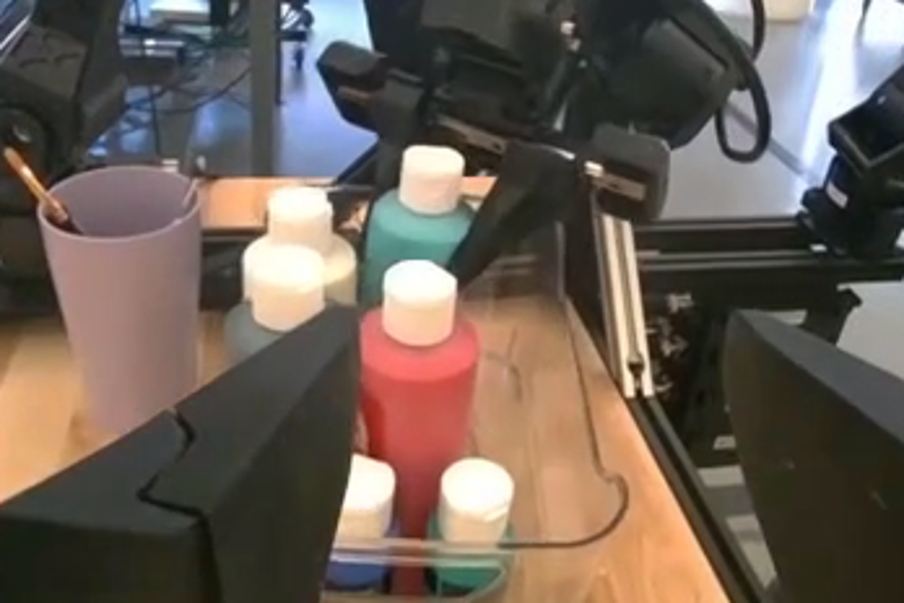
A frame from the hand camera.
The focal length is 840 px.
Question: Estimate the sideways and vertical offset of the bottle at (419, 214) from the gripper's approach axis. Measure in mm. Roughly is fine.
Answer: left by 33, then down by 85

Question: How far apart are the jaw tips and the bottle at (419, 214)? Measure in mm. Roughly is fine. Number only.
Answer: 278

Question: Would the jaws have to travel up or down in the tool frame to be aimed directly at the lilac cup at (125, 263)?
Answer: down

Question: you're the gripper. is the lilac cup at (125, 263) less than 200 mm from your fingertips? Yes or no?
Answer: no

